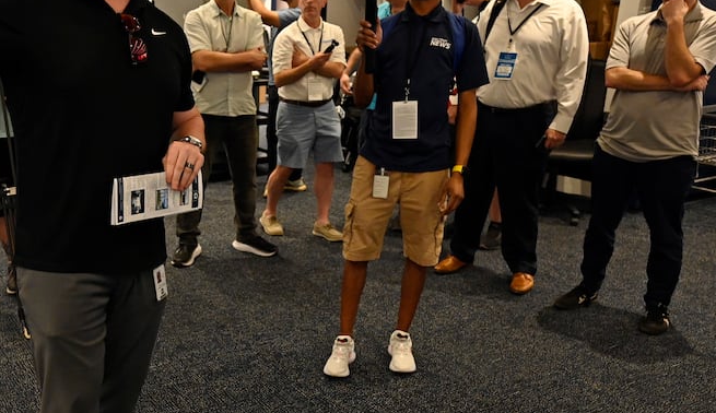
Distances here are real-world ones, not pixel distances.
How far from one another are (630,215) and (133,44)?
4760 millimetres

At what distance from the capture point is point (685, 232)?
5102 millimetres

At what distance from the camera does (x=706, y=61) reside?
3.23m

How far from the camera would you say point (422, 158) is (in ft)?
8.59

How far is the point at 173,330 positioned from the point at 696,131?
2.61 meters

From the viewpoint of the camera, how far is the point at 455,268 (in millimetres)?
4060

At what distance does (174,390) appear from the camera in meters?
2.60

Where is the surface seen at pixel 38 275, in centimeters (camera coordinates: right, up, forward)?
(-72, -16, 135)

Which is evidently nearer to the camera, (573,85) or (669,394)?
(669,394)

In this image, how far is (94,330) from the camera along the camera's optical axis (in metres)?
1.44

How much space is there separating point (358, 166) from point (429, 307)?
3.70 feet

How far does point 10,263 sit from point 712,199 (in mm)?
5407

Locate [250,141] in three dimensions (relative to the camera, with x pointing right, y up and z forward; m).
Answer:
(-0.70, 0.41, 3.89)

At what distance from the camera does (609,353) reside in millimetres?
3259

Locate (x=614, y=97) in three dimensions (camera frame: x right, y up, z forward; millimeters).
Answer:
(1182, 540, 3359)

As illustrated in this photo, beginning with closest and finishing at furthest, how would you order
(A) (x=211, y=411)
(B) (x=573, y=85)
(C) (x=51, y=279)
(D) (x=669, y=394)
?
1. (C) (x=51, y=279)
2. (A) (x=211, y=411)
3. (D) (x=669, y=394)
4. (B) (x=573, y=85)

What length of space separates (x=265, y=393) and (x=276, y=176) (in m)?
2.02

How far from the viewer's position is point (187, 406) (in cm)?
251

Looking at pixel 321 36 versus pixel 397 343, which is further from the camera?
pixel 321 36

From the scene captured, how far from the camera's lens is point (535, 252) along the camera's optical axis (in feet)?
13.1

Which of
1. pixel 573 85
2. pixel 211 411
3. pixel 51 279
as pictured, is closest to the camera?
pixel 51 279

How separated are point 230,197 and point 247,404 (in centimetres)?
281
